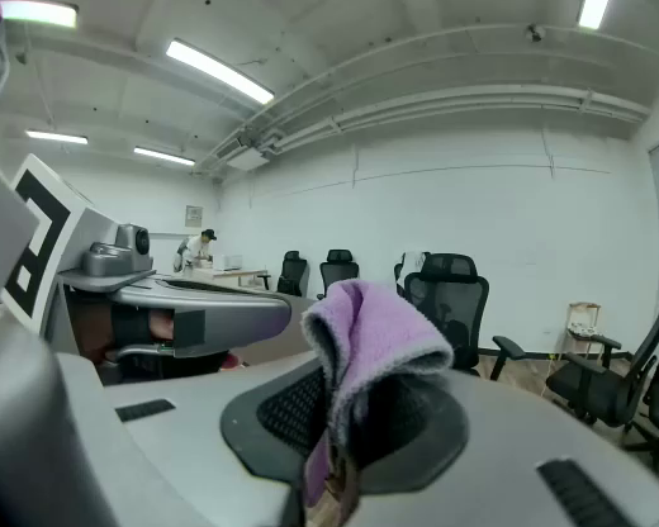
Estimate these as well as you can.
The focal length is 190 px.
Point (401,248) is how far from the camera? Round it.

About 2.21 m

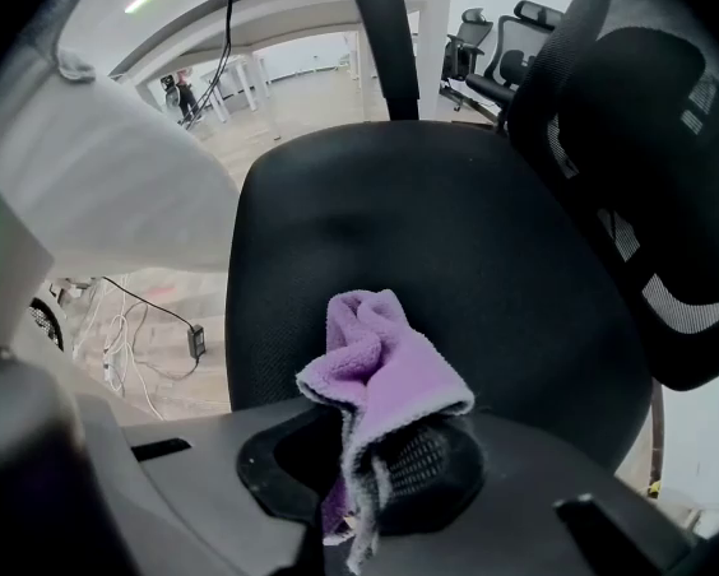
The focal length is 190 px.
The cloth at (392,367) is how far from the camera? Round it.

About 0.09 m

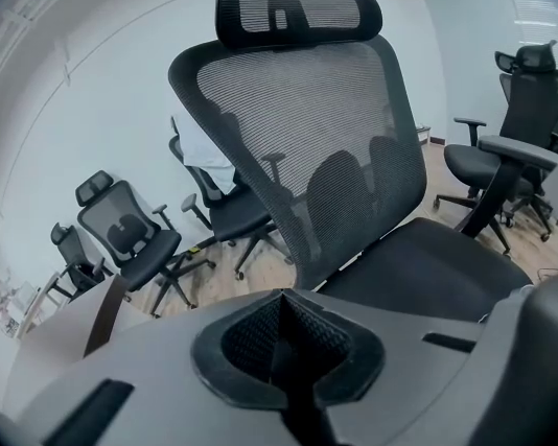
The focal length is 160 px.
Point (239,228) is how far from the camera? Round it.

About 0.80 m

